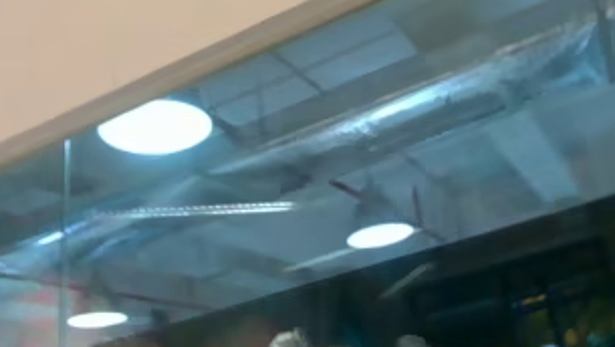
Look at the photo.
How far from the camera would you say pixel (x=472, y=35) is?
=> 47.1 inches.
Judging from the image, how far is pixel (x=331, y=101) from pixel (x=267, y=33)?
=> 7.4 inches.
What is the depth separation between pixel (x=515, y=202) and pixel (x=331, y=101), the farther of the two?
=> 9.1 inches.
I want to know how far pixel (x=267, y=33) is from the camera.
=> 47.9 inches.
Is pixel (x=232, y=186) farther from the camera than pixel (x=426, y=269)?
=> Yes.
Give me the range from the camera to pixel (x=529, y=235).
=> 38.6 inches.
How long would a straight line from pixel (x=472, y=35) to pixel (x=529, y=235) be?
=> 16.3 inches.
